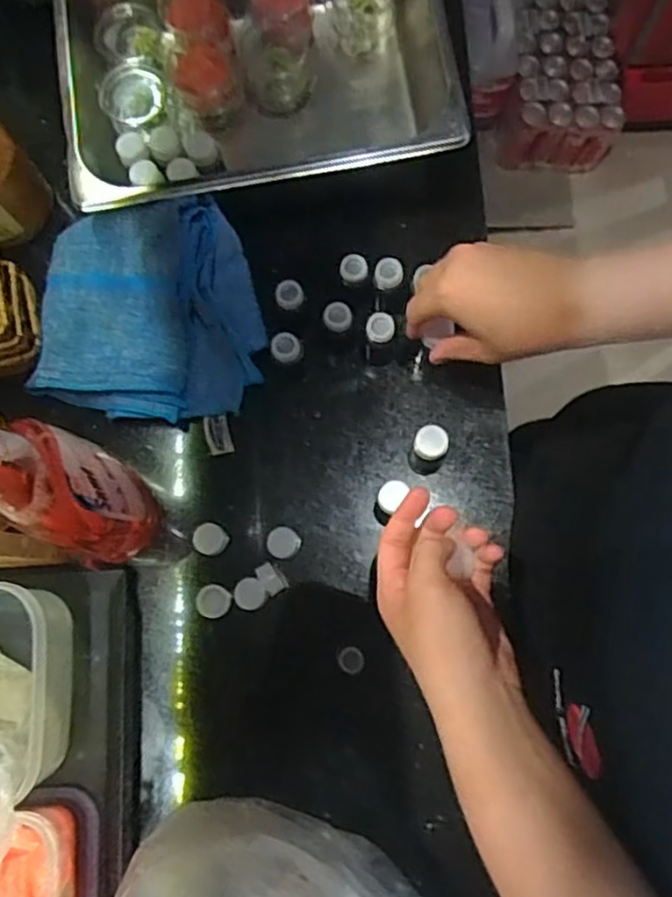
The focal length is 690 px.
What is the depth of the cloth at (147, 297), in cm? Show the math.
Edge pixels: (41, 331), (266, 331)
Real size: about 18.7 cm
Apparent size = 266 - 41 = 225 px
Depth = focal length * real size / apparent size = 690 * 18.7 / 225 = 57.3 cm
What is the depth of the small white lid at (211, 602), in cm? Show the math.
Edge pixels: (195, 602), (232, 602)
Real size: about 3.0 cm
Apparent size = 232 - 195 = 37 px
Depth = focal length * real size / apparent size = 690 * 3.0 / 37 = 55.9 cm
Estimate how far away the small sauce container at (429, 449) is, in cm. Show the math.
Edge pixels: (428, 424), (428, 474)
Real size: about 4.1 cm
Apparent size = 474 - 424 = 50 px
Depth = focal length * real size / apparent size = 690 * 4.1 / 50 = 56.6 cm
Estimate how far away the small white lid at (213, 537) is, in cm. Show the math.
Edge pixels: (191, 539), (229, 539)
Real size: about 3.1 cm
Apparent size = 229 - 191 = 38 px
Depth = focal length * real size / apparent size = 690 * 3.1 / 38 = 56.3 cm
